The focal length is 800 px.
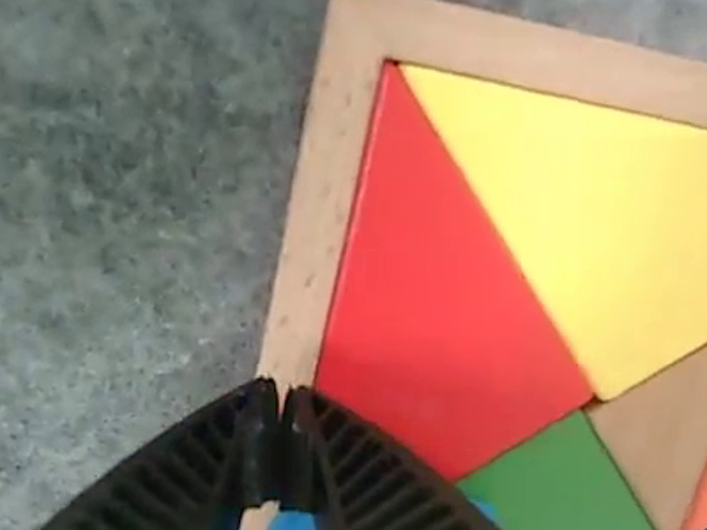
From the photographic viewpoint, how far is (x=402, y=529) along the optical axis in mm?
96

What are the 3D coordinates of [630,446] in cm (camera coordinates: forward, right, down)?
(15.3, 5.1, 3.4)

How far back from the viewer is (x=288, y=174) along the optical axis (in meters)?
0.14

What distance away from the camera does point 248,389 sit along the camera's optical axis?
12.3 centimetres

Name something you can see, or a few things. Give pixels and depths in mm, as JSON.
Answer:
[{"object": "green square", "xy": [562, 500], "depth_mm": 154}, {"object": "big yellow triangle", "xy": [642, 209], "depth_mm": 141}, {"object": "tan triangle", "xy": [668, 428], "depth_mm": 153}, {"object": "big red triangle", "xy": [430, 299], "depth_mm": 142}, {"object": "square wooden tray", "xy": [308, 209], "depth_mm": 137}]

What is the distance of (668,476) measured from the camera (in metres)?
0.16

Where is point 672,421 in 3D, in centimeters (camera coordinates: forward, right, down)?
(15.3, 5.9, 2.9)

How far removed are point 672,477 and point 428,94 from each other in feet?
0.28

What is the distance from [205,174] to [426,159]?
0.04m

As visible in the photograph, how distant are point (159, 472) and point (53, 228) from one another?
5.9 centimetres

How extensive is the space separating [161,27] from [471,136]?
5.5cm

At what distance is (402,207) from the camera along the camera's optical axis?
13.8 centimetres

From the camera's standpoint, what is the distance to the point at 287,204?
143 mm

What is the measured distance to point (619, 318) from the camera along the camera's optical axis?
14.6cm

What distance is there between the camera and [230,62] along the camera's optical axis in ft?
0.45
